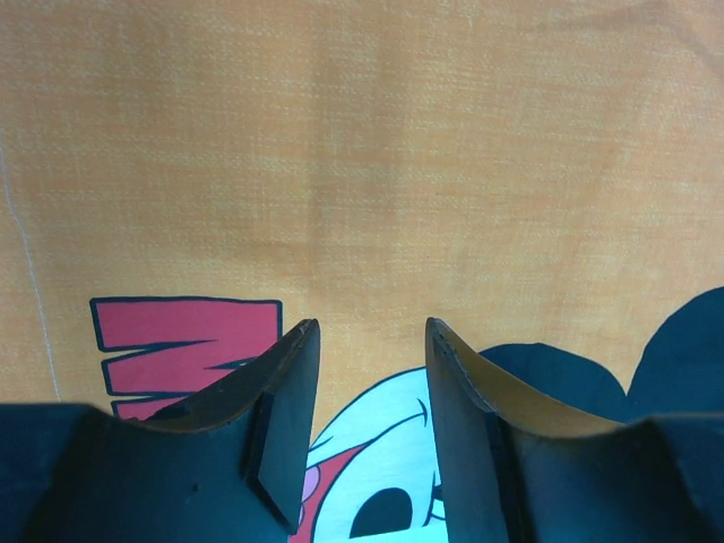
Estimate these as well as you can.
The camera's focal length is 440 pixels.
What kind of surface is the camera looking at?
Orange fabric with cartoon prints
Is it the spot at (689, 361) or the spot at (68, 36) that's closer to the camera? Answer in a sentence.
Of the spot at (68, 36) and the spot at (689, 361), the one nearer the lens is the spot at (68, 36).
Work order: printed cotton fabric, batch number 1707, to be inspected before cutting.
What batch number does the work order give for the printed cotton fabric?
The work order gives batch number 1707.
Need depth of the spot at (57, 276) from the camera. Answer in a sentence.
Looking through the camera, the spot at (57, 276) is about 6.5 inches away.
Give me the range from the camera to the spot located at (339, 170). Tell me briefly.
The spot located at (339, 170) sits 6.9 inches from the camera.
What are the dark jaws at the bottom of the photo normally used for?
They are used to grip and pick up objects.
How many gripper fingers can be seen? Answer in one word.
Two
